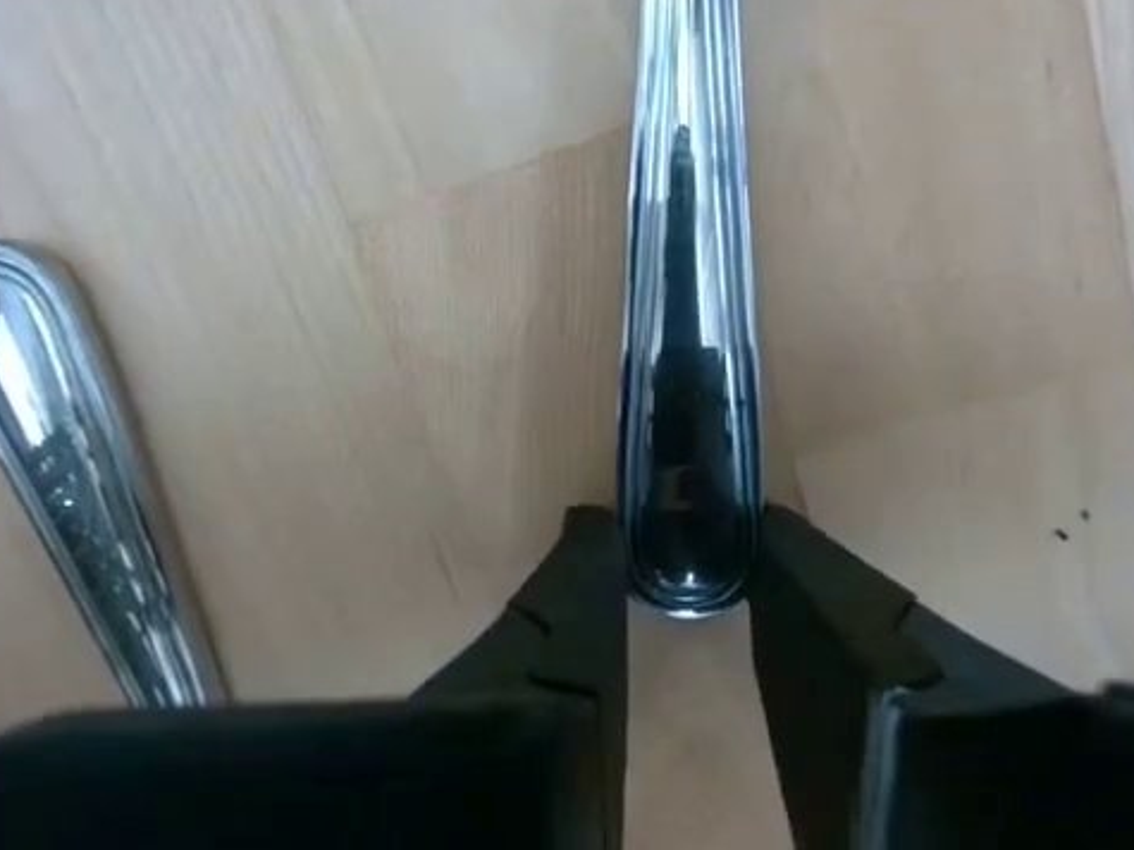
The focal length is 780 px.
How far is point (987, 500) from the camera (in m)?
0.092
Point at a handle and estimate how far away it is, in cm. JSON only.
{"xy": [683, 552], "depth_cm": 9.2}
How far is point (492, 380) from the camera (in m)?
0.092
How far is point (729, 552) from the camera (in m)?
0.092
